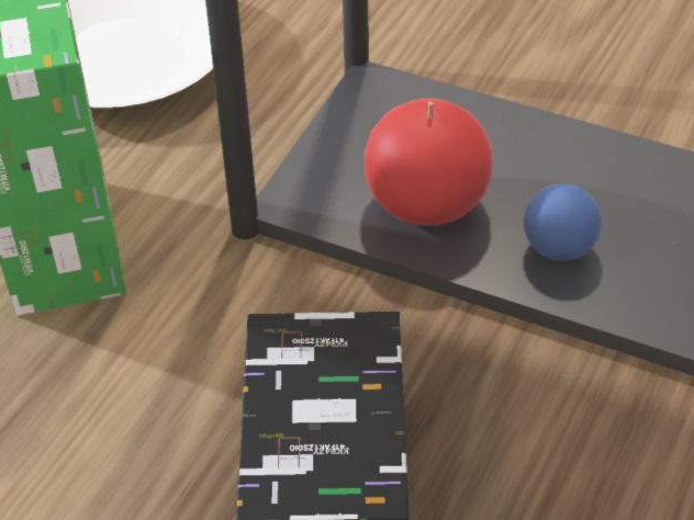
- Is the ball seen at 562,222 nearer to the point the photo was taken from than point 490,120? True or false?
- True.
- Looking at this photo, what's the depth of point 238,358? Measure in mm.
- About 728 millimetres.
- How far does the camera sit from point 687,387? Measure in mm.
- About 708 millimetres.
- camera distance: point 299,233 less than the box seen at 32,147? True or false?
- False.
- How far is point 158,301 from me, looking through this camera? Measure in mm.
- About 757 millimetres.
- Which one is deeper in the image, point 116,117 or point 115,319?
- Point 116,117.
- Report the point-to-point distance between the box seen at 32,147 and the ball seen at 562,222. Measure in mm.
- About 281 millimetres.
